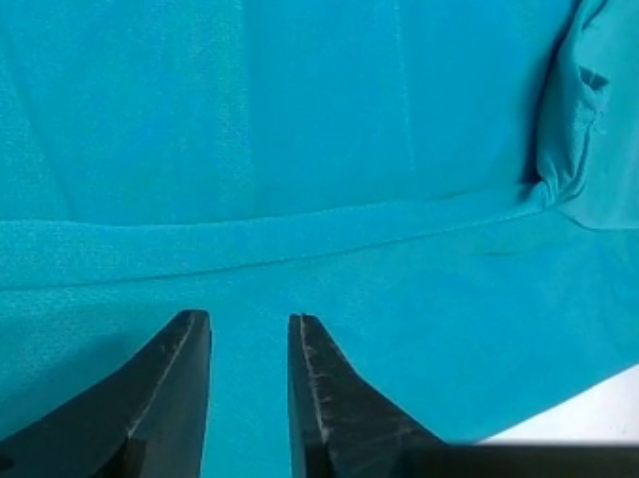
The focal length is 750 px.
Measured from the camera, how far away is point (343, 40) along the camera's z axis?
220 millimetres

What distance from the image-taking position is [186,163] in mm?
184

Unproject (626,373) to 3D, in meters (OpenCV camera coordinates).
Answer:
(0.158, 0.069, 0.390)

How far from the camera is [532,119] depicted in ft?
0.976

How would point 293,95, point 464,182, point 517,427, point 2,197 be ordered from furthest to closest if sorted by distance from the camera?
point 517,427 > point 464,182 > point 293,95 > point 2,197

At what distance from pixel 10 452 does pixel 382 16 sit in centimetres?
18.9

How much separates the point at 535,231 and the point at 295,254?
0.407ft

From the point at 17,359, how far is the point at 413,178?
5.61 inches

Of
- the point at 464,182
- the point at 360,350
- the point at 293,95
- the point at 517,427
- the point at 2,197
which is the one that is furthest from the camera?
the point at 517,427

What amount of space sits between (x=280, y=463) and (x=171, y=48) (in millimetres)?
117

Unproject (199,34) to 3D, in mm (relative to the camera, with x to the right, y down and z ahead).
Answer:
(-30, -51, 184)

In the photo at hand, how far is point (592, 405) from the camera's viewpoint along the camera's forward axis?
0.363 meters

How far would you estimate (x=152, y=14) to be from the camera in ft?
0.571

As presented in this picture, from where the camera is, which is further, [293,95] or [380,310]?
[380,310]

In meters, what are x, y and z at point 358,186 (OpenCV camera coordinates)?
(0.012, -0.016, 0.229)

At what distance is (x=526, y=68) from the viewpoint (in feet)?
0.957

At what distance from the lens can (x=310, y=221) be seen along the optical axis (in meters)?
0.213

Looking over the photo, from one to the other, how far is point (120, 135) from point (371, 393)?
0.325 ft

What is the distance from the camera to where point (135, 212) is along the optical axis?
0.571ft

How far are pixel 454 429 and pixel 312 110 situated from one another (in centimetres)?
13.3

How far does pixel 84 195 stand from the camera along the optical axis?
0.539ft

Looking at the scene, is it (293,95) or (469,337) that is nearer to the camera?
(293,95)

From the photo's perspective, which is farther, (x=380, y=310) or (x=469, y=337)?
(x=469, y=337)
